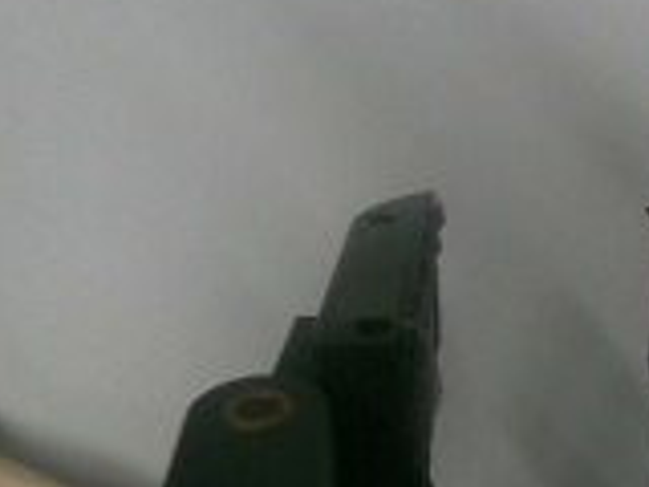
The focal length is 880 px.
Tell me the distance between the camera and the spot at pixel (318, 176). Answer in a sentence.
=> The z-distance from the camera to the spot at pixel (318, 176) is 0.158 meters.
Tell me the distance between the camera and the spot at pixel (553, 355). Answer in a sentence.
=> The z-distance from the camera to the spot at pixel (553, 355) is 0.148 meters.
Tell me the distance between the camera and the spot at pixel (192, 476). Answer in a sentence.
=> The z-distance from the camera to the spot at pixel (192, 476) is 0.065 meters.
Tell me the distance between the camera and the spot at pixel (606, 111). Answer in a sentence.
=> The z-distance from the camera to the spot at pixel (606, 111) is 0.157 meters.
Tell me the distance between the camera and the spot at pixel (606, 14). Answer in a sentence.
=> The z-distance from the camera to the spot at pixel (606, 14) is 0.160 meters.
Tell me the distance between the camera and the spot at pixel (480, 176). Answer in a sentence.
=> The z-distance from the camera to the spot at pixel (480, 176) is 0.156 meters.
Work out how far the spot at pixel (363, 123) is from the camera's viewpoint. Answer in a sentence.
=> In this image, the depth of the spot at pixel (363, 123) is roughly 0.159 meters.
